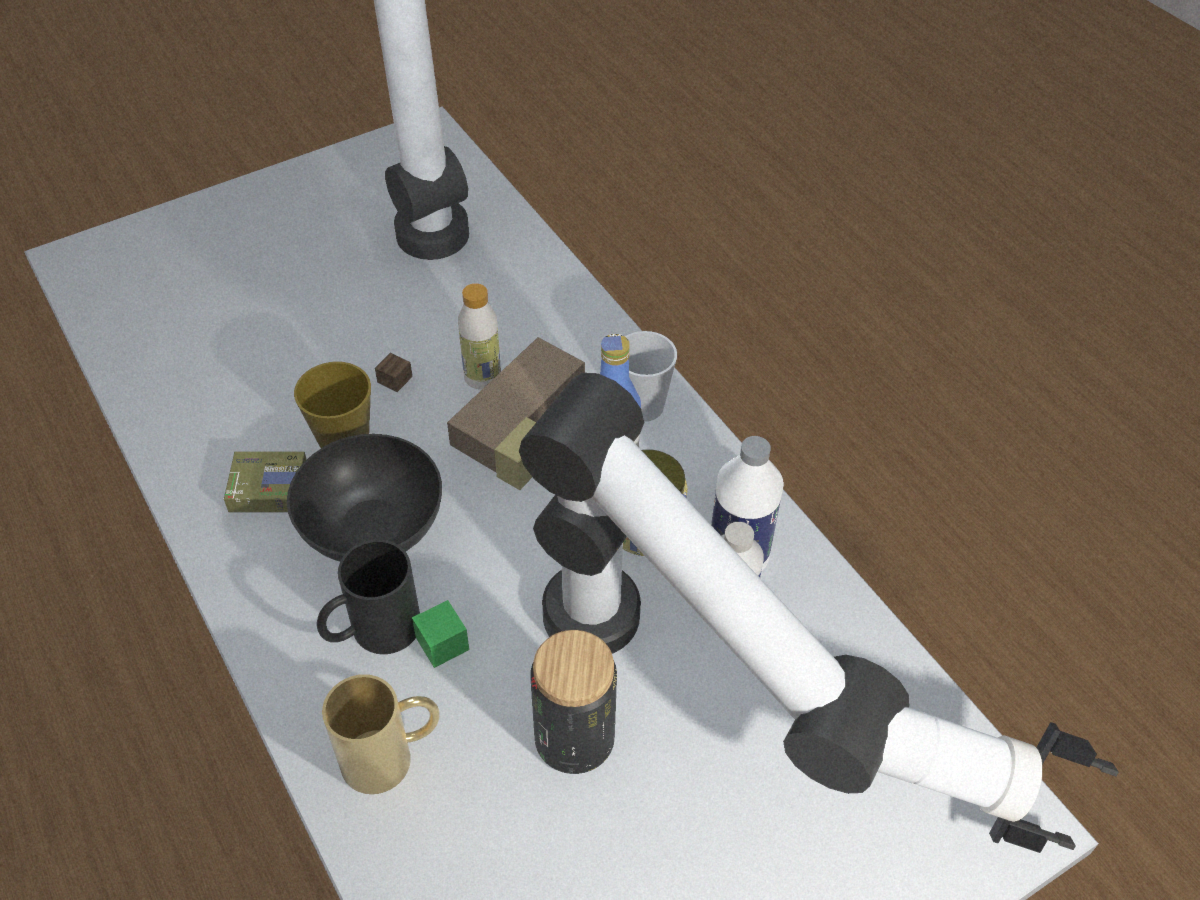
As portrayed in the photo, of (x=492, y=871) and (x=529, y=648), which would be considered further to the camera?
(x=529, y=648)

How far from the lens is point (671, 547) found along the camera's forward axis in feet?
3.638

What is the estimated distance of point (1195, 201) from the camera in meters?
2.975

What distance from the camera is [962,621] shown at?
88.18 inches

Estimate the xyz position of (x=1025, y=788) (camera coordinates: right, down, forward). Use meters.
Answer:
(0.365, 0.290, 1.088)

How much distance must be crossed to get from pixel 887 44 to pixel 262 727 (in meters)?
2.722

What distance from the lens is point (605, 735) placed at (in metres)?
1.229

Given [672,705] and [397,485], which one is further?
[397,485]

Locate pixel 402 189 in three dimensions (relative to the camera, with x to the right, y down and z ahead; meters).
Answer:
(-0.260, -0.343, 1.668)

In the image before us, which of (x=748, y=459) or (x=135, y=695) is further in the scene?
(x=135, y=695)

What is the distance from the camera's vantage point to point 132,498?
2396 millimetres

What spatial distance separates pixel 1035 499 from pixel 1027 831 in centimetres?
137.9

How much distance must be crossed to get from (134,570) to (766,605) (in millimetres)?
1549

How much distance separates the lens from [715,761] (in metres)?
1.279

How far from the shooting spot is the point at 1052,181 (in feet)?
9.900

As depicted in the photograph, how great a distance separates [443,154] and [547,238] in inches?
7.77

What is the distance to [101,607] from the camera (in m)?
2.242

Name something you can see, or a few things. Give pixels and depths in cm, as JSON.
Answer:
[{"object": "cup", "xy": [650, 361], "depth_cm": 156.0}, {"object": "mug", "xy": [366, 717], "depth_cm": 126.9}]
